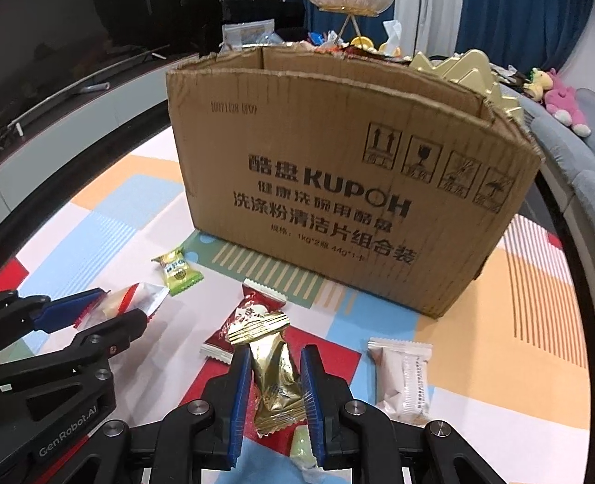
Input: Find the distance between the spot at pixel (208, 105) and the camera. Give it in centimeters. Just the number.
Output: 15.9
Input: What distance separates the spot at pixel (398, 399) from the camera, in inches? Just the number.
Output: 5.5
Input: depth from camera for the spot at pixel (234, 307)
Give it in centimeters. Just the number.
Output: 20.8
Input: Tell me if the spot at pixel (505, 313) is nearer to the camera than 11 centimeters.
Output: No
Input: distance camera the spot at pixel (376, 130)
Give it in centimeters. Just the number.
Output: 13.2
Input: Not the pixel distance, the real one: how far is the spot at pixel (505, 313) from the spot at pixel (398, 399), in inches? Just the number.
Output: 6.4
